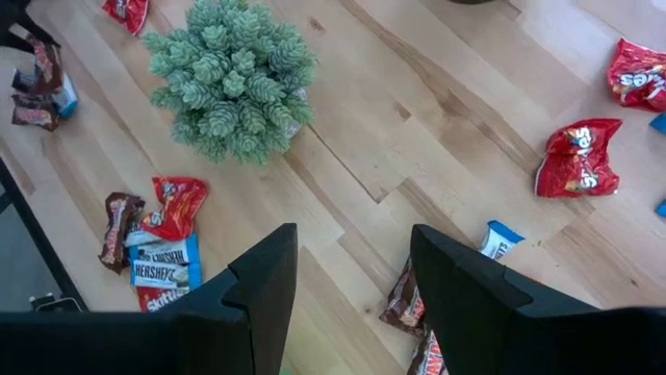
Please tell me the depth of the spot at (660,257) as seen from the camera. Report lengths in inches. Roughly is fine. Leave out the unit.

11

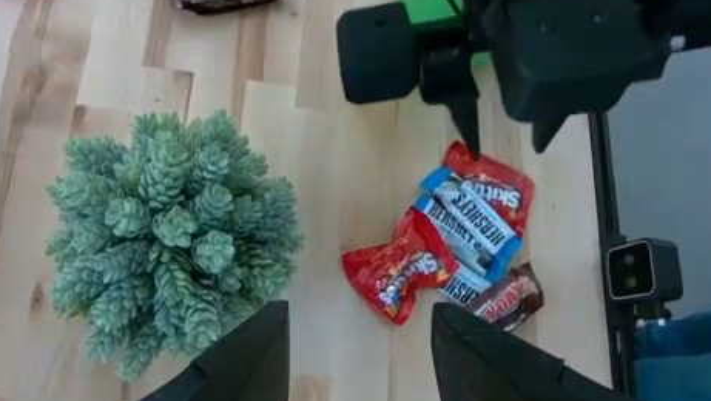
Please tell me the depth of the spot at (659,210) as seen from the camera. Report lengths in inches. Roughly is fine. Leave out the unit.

60

